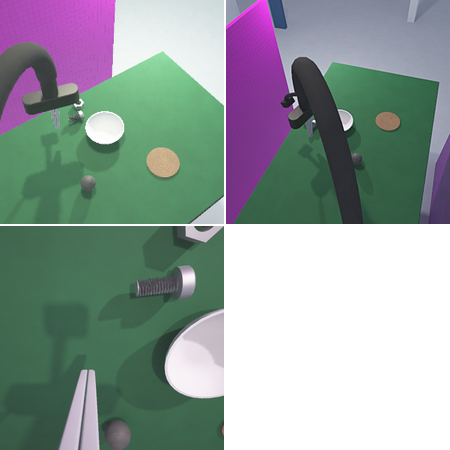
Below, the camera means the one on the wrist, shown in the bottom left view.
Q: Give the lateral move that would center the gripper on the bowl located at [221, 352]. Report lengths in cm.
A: 16.5 right
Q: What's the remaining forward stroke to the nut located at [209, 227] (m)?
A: 0.059
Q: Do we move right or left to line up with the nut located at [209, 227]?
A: right
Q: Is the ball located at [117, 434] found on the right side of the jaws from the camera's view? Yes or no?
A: Yes
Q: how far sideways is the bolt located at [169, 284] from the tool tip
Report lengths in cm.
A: 7.4 right
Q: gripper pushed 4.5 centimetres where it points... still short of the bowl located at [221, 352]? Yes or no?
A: Yes
